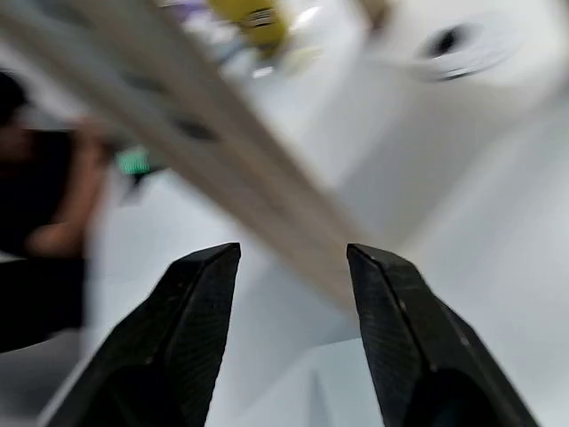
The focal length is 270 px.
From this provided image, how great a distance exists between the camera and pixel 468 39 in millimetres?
192

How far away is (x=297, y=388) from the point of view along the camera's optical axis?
0.580ft

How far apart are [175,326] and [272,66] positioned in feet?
1.307

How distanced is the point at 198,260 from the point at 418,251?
135mm

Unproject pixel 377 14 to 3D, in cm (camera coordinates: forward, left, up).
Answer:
(26.1, -8.5, 21.1)

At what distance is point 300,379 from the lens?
17.8 cm

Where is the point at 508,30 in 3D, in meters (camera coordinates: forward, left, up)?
(0.178, -0.147, 0.136)

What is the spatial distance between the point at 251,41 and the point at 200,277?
415 millimetres

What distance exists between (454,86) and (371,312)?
7.52 inches

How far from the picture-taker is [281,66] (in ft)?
1.161

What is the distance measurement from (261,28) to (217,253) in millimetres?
389

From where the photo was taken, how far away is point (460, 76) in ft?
0.616

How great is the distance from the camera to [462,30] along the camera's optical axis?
0.654 feet

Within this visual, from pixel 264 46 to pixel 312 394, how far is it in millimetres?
419

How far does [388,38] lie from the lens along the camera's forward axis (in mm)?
249

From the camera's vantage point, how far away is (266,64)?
1.255ft

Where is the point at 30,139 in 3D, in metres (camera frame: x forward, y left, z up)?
(0.819, 0.796, 0.287)

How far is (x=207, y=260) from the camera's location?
2.86 inches
